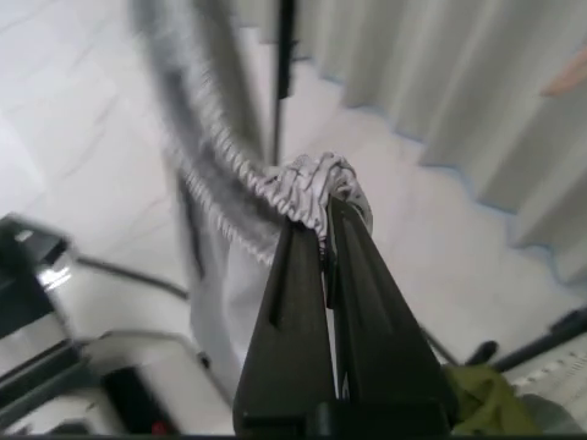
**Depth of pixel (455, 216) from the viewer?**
Maybe 132.4 cm.

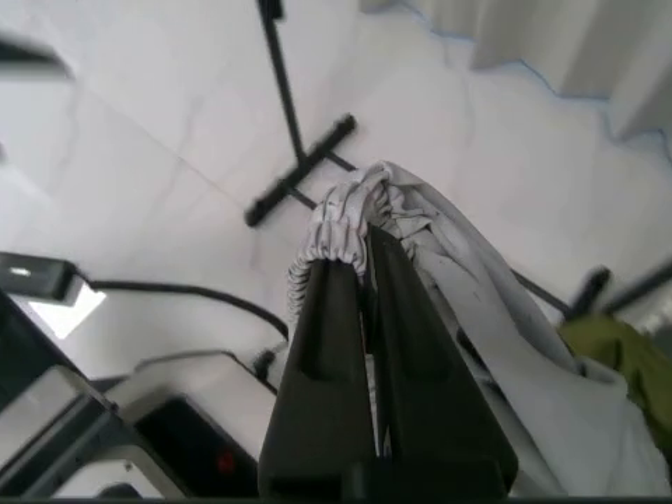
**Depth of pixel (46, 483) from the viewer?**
Maybe 46.0 cm.

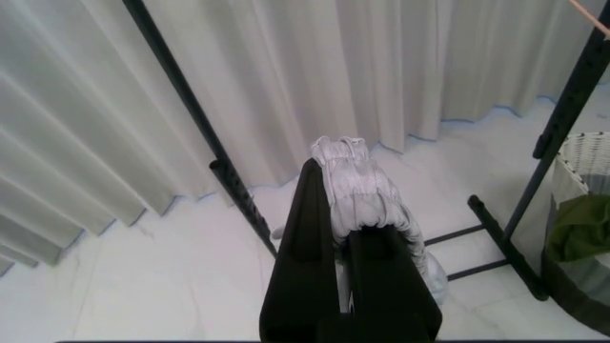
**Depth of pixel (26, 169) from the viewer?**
Maybe 116.4 cm.

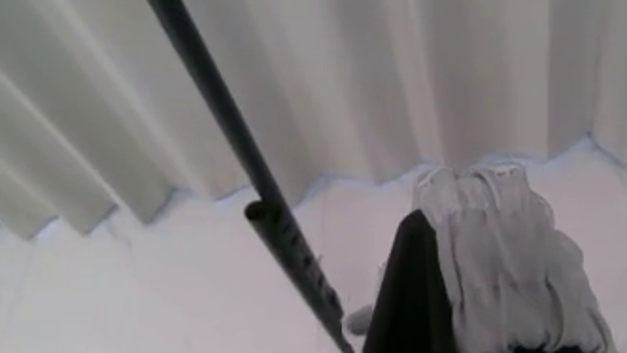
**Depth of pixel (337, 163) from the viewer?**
Maybe 153.3 cm.

